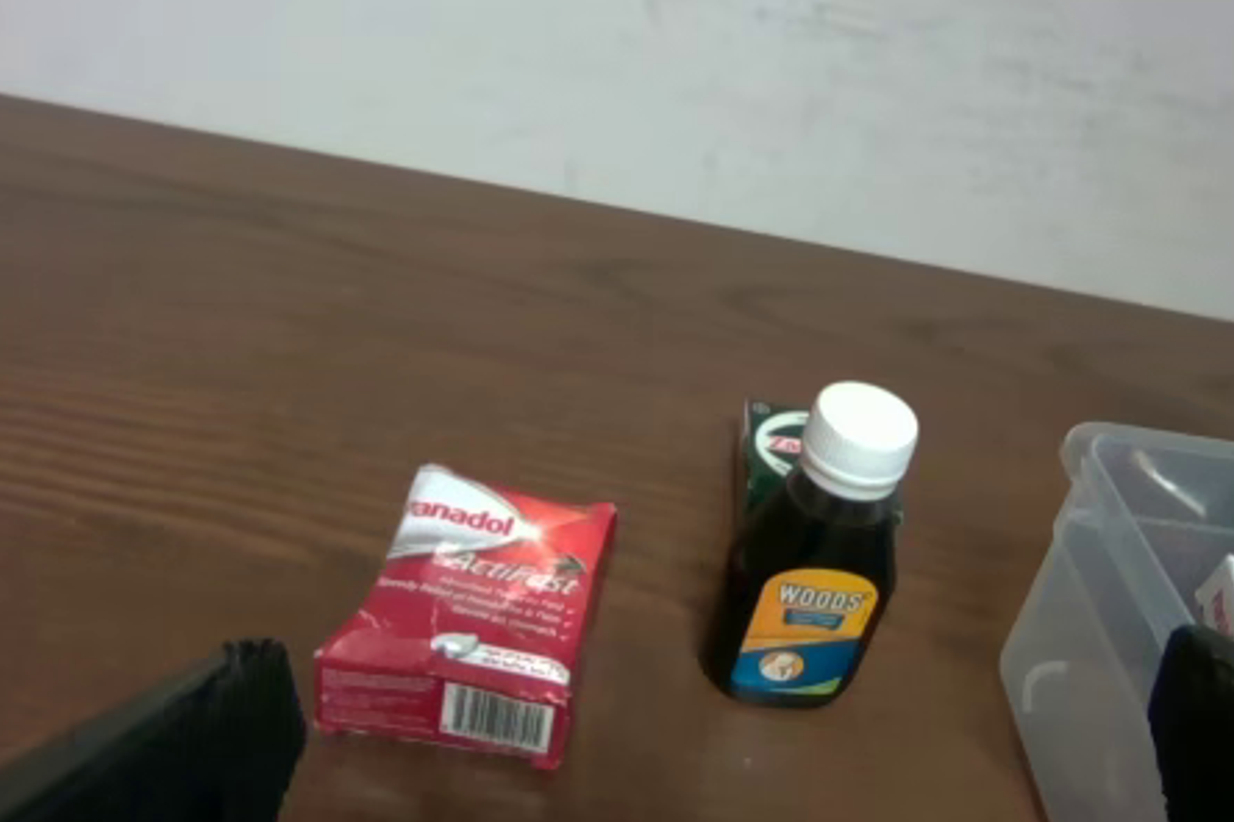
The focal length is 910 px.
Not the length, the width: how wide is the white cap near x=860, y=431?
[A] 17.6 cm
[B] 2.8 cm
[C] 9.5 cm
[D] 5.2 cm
[B]
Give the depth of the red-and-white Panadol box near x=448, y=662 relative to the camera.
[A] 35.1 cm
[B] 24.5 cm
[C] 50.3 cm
[B]
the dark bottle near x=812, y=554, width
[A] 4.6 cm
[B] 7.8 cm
[A]
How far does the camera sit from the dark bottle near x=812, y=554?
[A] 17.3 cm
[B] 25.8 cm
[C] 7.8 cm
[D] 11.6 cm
[B]
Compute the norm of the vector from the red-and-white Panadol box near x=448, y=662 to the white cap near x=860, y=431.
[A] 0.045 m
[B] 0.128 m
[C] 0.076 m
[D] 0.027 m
[B]
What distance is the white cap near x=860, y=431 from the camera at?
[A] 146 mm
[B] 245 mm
[B]
